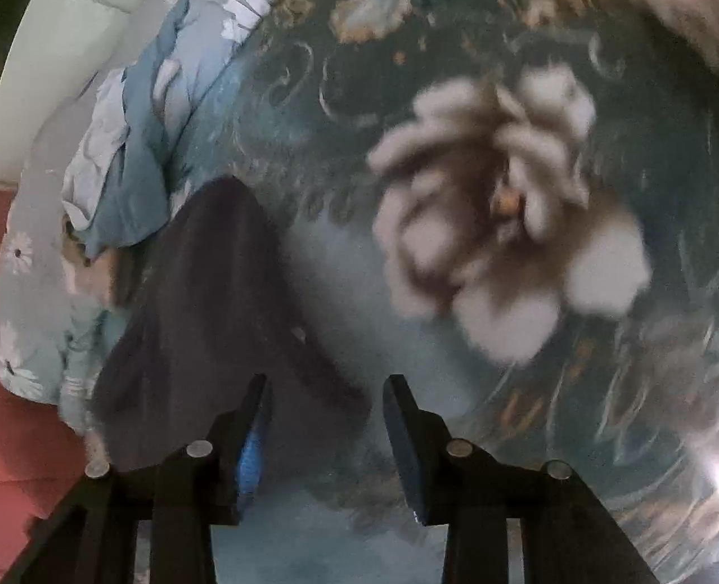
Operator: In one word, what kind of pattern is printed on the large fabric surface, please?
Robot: Floral
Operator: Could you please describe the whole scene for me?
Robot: A dark piece of cloth lies in a peaked heap on a teal, floral-printed fabric surface, with more crumpled cloth in blue and white towards the upper left. Two black gripper fingers reach in from the bottom of the view, and a patch of red shows at the left edge.
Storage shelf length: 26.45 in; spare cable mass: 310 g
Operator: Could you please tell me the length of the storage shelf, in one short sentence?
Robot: The storage shelf is 26.45 in long.
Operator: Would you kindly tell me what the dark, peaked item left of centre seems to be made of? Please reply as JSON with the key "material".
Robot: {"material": "fabric"}
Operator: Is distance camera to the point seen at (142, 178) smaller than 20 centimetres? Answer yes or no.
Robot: No.
